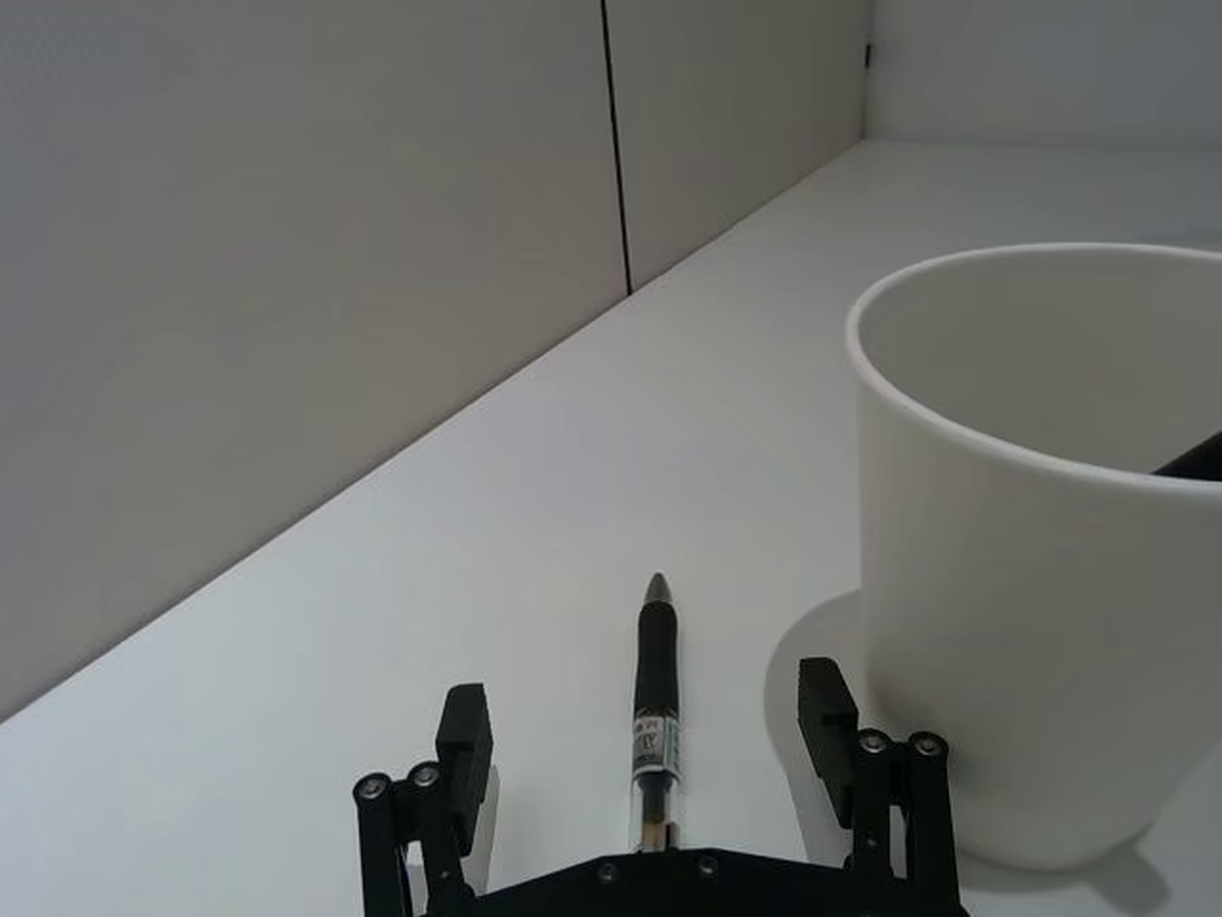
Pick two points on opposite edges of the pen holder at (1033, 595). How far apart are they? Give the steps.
Physical span ≈ 13.2 cm
Edge pixels: (1032, 245), (1032, 868)
Apparent span = 868 - 245 = 623 px
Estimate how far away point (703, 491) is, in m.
0.292
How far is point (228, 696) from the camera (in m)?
0.227
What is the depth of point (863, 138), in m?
0.731
